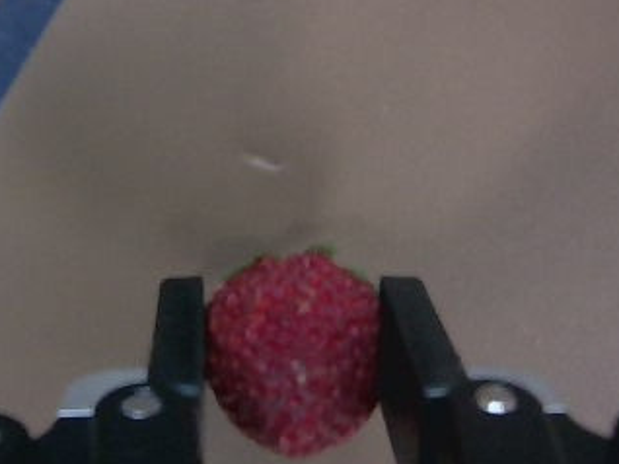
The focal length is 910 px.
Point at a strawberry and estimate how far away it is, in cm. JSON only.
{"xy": [292, 320], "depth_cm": 14.0}
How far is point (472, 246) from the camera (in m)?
0.167
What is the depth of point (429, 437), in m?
0.125
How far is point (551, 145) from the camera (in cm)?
16.0
